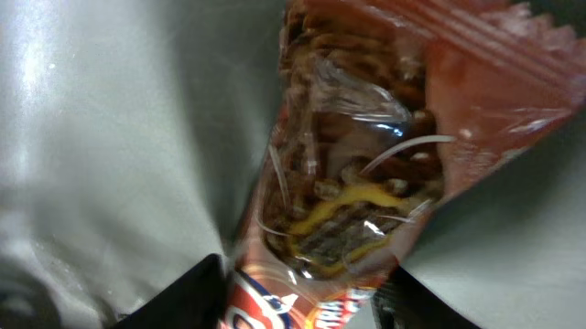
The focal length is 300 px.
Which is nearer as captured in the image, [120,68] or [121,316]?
[120,68]

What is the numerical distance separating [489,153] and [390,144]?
0.022m

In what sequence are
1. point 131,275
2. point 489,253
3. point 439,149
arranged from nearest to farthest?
point 439,149 → point 489,253 → point 131,275

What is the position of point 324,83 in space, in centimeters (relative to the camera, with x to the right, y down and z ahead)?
(0.6, -1.6, 5.8)

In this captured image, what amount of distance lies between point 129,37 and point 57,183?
59mm

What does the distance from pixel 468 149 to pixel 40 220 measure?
0.137m

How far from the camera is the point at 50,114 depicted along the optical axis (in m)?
0.081

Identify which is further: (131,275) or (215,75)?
(131,275)

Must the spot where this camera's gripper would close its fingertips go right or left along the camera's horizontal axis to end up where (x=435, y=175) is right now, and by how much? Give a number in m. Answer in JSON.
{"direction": "right", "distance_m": 0.031}

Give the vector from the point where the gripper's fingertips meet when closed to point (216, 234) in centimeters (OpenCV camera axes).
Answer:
(-2.5, -1.1, 0.1)

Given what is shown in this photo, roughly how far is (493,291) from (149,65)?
117 millimetres

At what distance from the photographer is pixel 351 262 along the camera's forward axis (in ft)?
0.231

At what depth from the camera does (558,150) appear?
2.61 inches

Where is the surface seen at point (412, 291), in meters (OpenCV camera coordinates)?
(0.027, 0.029, 0.067)

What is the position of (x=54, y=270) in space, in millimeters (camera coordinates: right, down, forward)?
(-98, 43, 120)

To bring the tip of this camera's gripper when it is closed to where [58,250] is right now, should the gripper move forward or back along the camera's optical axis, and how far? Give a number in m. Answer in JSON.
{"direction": "forward", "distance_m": 0.018}

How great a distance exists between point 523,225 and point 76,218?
13.9 centimetres

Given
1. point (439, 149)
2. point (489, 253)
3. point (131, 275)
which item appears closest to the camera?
point (439, 149)

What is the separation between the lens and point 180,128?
7.8 centimetres

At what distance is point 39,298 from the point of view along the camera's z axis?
12.6 cm

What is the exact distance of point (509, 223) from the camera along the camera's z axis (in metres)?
0.078

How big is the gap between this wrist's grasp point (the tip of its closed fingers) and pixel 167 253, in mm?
46

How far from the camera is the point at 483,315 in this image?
0.322 ft

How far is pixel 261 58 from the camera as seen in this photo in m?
0.065

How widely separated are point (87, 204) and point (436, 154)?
0.106 meters

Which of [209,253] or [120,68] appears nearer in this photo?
[120,68]

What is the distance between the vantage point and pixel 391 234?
68mm
